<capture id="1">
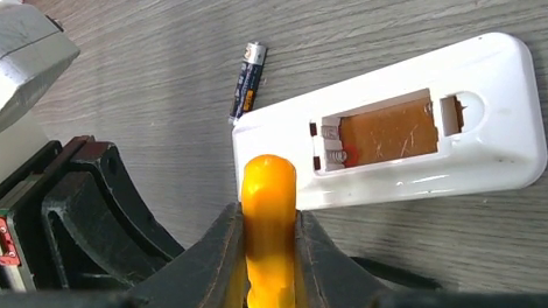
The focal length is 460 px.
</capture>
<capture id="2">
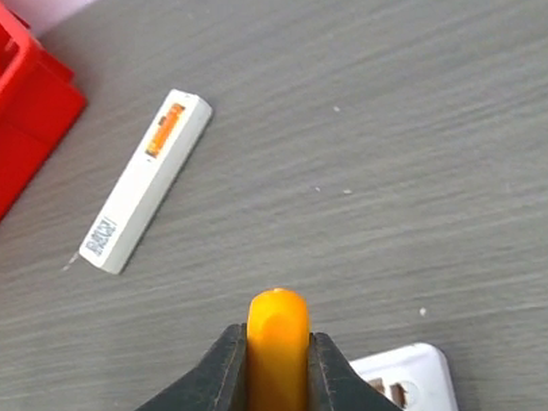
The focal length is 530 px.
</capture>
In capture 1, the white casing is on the right.
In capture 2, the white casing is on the left.
